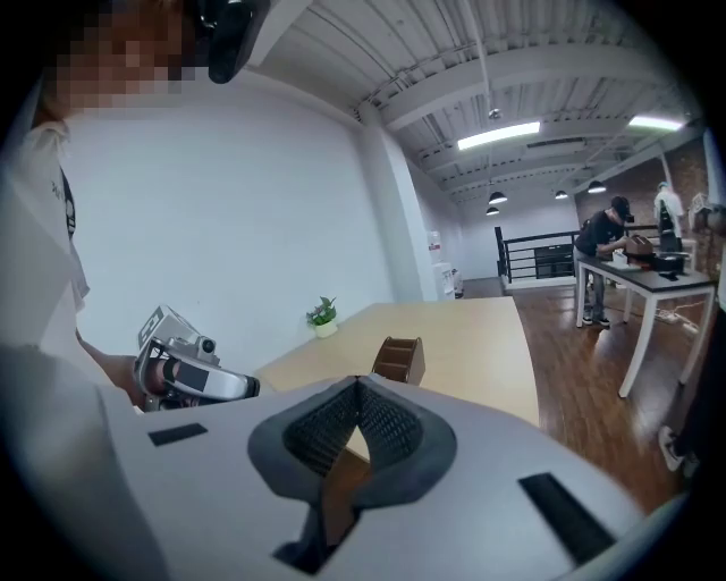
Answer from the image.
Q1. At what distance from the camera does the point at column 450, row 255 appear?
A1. 151.8 in

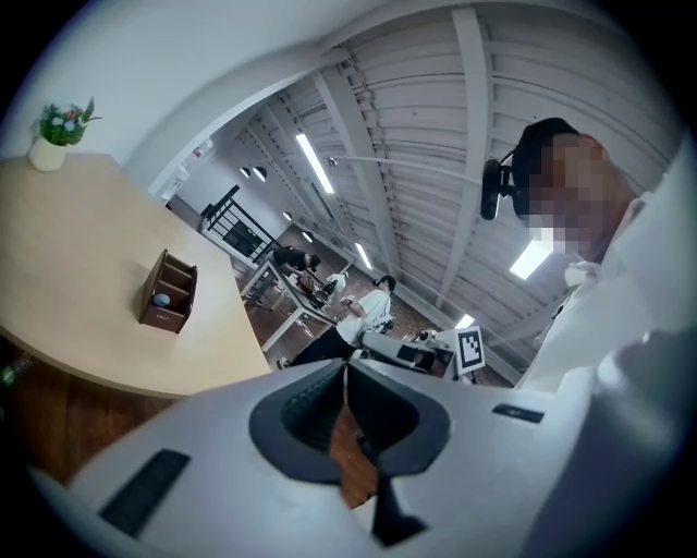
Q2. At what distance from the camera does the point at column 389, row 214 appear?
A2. 119.3 in

